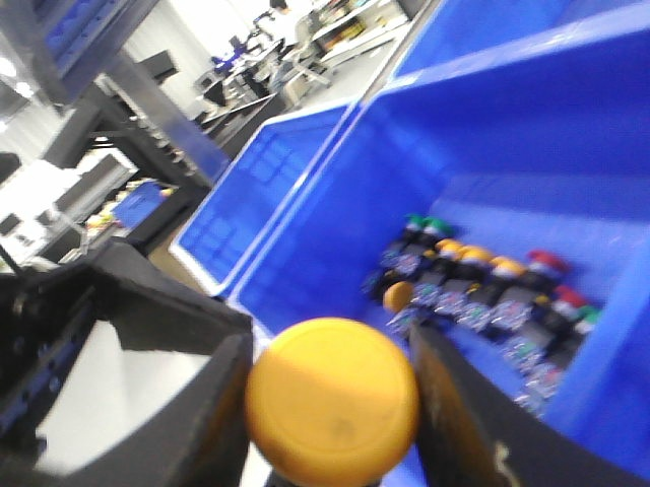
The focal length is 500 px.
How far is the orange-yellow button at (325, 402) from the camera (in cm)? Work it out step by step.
Physical size: about 3.5 cm
Endpoints: (246, 402), (417, 402)
Size in the image = 417 - 246 = 171 px
Depth = focal length * physical size / size in the image = 500 * 3.5 / 171 = 10.2 cm
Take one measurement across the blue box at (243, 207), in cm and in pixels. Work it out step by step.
Physical size: about 32.8 cm
Endpoints: (194, 275), (314, 109)
Size in the image = sqrt((314 - 194)^2 + (275 - 109)^2) = 205 px
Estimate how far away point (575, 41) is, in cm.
37.3
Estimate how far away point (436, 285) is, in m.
0.53
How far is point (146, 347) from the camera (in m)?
0.25
